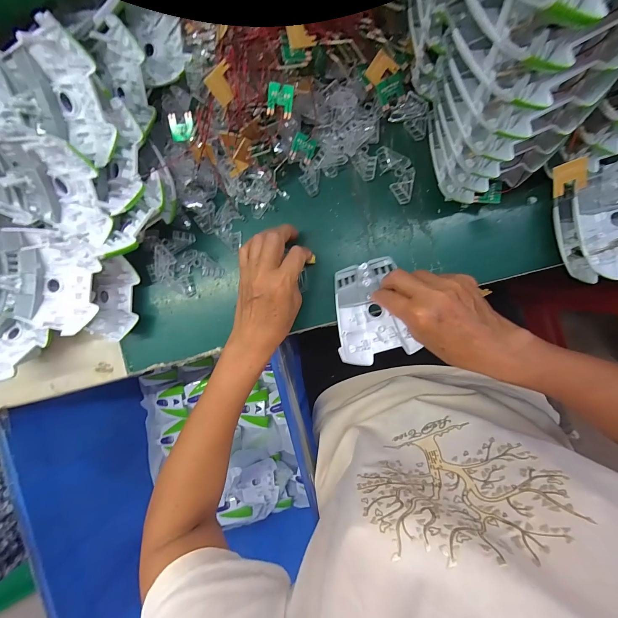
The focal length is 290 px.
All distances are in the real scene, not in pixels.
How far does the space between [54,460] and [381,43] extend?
2.626ft

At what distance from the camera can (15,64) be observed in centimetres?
26.9

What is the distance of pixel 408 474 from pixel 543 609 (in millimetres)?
133

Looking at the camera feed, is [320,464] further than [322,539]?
Yes

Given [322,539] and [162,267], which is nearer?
[322,539]

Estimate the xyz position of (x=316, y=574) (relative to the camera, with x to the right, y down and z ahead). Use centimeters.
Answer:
(0.6, 22.1, 24.3)

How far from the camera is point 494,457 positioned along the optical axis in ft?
0.889

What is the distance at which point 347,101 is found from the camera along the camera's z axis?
1.025 ft

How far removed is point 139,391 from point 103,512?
25.6 centimetres

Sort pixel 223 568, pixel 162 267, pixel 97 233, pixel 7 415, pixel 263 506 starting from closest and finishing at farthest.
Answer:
pixel 223 568
pixel 97 233
pixel 162 267
pixel 7 415
pixel 263 506

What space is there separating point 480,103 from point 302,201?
193 millimetres

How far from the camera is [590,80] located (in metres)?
0.214

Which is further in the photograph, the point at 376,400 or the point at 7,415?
the point at 7,415

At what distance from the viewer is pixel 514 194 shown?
0.331 m

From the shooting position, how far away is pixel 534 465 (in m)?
0.246

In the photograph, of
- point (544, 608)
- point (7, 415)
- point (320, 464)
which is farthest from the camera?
point (7, 415)

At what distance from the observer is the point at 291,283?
29.6 cm

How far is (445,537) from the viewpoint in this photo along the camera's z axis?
20.6 centimetres

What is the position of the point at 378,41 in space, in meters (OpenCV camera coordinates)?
(0.070, -0.271, 0.296)

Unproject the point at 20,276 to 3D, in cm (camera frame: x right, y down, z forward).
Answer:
(-32.2, -3.6, 32.6)

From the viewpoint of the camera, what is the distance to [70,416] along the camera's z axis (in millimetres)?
577

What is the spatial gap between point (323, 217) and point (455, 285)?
0.172 metres

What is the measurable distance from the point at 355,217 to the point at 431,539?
308mm
